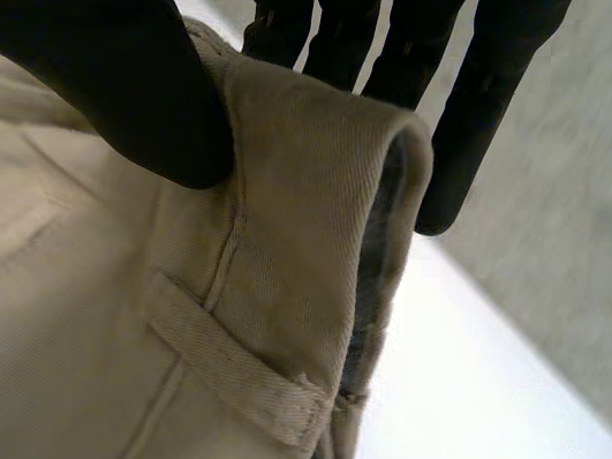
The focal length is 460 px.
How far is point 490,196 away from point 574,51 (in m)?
0.172

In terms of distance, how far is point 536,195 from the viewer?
51.4 centimetres

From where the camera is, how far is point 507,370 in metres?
0.506

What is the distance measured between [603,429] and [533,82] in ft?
1.286

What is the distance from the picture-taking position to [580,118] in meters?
0.473

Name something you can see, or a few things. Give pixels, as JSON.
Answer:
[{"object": "waistband", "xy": [304, 178]}]

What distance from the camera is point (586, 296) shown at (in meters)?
0.509

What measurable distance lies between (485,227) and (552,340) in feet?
0.493

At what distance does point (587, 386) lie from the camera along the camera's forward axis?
529 mm

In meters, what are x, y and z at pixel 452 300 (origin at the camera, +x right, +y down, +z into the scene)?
(0.168, 0.082, 0.532)

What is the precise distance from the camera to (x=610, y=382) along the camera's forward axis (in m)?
0.515

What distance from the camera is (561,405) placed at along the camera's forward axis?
511 millimetres

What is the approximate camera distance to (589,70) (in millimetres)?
459

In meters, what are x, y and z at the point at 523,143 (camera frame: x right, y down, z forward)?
(0.241, -0.095, 0.508)

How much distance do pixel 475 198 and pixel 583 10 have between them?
218 millimetres
